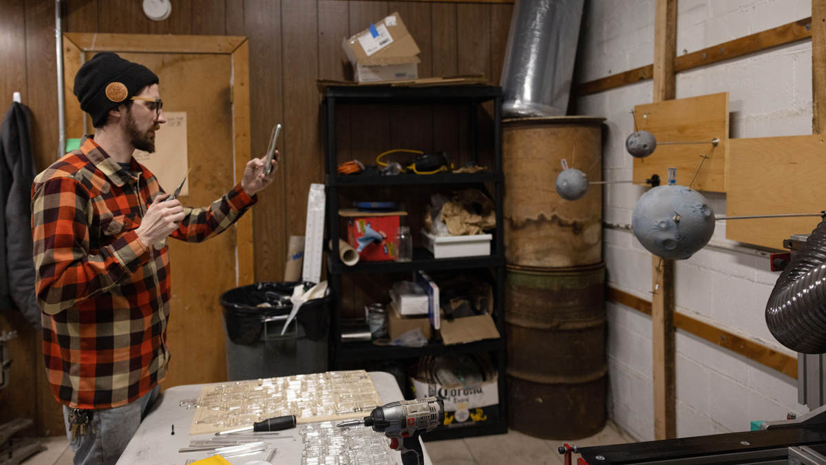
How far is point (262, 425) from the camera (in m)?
1.506
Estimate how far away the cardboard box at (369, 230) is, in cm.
293.8
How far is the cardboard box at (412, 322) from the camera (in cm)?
300.2
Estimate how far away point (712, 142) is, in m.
2.221
